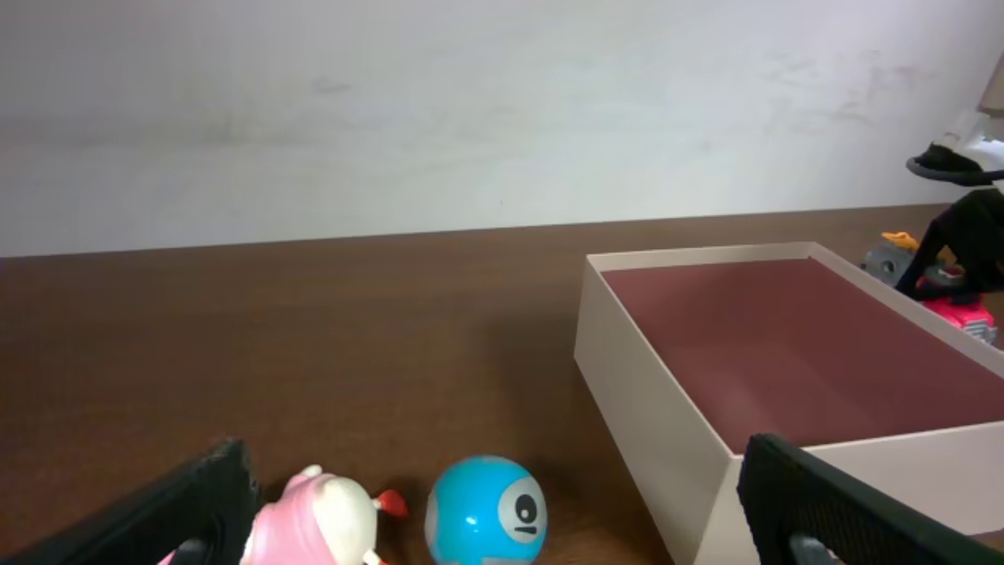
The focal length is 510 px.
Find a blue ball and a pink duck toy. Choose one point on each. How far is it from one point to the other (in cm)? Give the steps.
Blue ball: at (487, 512), depth ≈ 22.5 cm
Pink duck toy: at (316, 526), depth ≈ 22.7 cm
Difference across the image ≈ 7.7 cm
Depth difference = 22.7 − 22.5 = 0.2 cm
Straight-line distance = √(difference across the image² + depth difference²) = √(7.7² + 0.2²) = 7.7 cm
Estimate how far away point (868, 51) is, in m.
0.635
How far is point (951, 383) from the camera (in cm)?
29.3
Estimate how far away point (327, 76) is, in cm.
52.4
